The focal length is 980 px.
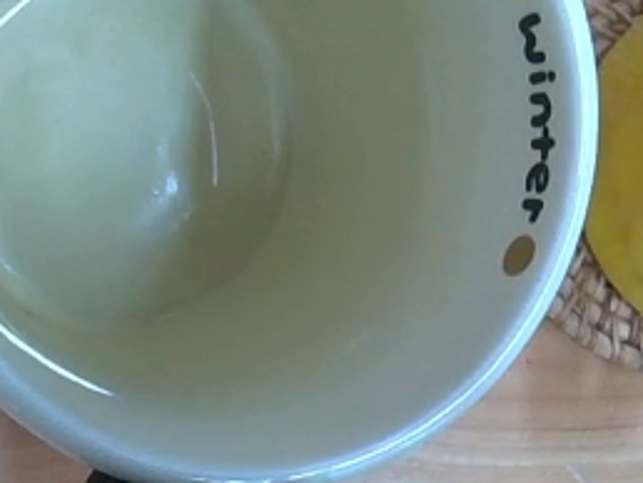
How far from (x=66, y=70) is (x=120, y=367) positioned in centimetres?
4.2

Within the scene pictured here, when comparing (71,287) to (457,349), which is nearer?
(457,349)

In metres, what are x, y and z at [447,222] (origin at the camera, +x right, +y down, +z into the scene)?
(0.016, -0.002, 0.129)

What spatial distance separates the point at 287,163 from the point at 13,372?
6.9cm

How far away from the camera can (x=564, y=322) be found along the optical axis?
23.0cm

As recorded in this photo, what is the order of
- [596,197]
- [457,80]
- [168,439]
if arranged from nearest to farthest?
1. [168,439]
2. [457,80]
3. [596,197]

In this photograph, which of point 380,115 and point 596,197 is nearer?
point 380,115

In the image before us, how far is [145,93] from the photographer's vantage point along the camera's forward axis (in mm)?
142

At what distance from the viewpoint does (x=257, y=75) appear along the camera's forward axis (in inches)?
5.86

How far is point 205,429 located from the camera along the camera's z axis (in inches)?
4.50

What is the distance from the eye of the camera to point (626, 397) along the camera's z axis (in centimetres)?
23.8

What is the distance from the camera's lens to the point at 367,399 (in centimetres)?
11.6

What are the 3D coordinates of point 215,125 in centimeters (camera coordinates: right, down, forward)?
(-1.6, -1.7, 14.8)

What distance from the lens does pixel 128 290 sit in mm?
146

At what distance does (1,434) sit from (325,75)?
104mm

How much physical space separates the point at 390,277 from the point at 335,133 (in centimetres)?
2.6

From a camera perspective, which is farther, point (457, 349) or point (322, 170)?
point (322, 170)

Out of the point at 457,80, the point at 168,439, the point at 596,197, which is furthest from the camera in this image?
the point at 596,197

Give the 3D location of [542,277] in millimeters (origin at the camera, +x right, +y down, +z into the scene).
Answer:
(25, 4, 114)

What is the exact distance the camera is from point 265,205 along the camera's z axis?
15.3 cm

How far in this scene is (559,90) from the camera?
4.64 inches

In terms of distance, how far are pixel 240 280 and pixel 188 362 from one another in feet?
0.068
